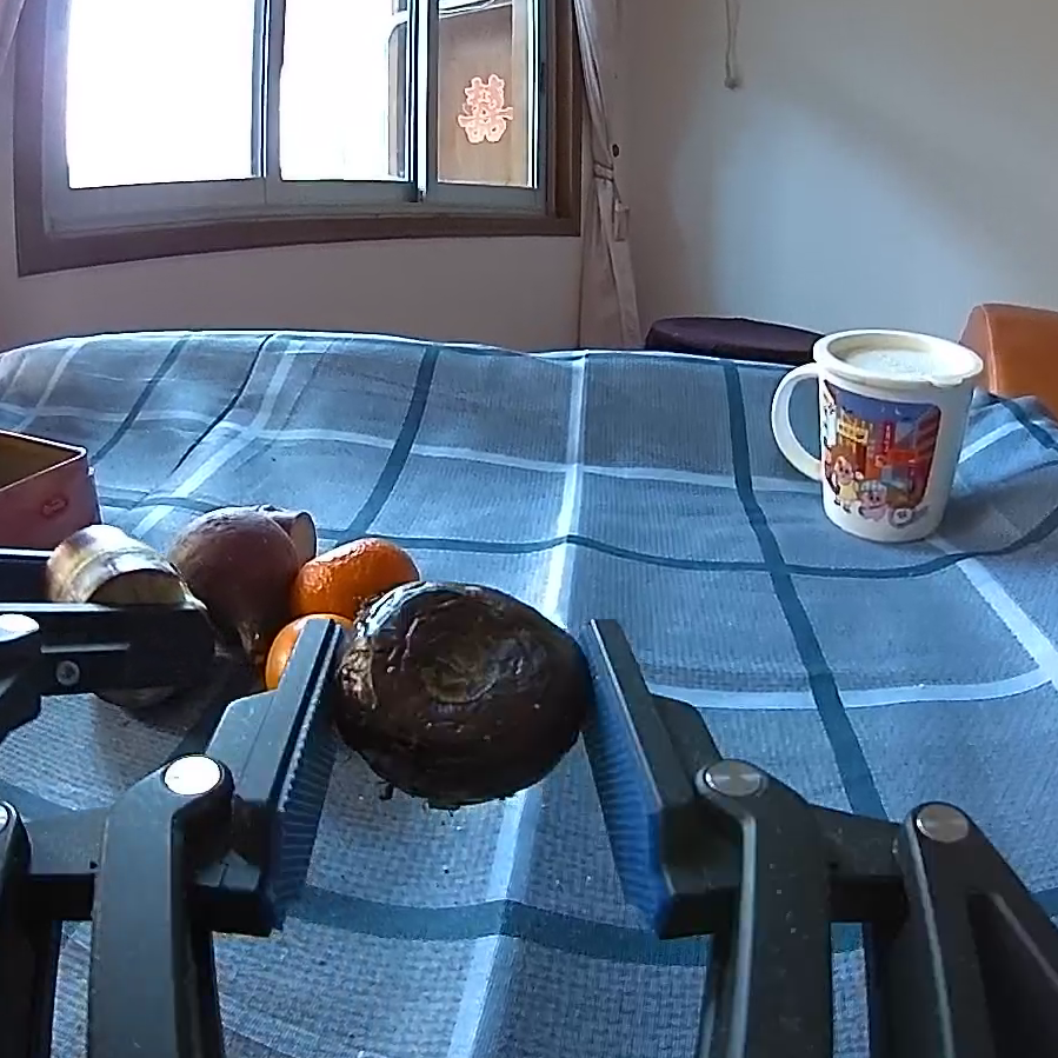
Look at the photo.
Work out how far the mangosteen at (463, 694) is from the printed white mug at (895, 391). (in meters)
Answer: 0.30 meters
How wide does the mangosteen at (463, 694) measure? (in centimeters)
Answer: 4 centimeters
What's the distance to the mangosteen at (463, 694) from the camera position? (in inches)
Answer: 4 inches
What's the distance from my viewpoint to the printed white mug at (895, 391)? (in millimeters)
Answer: 302 millimeters
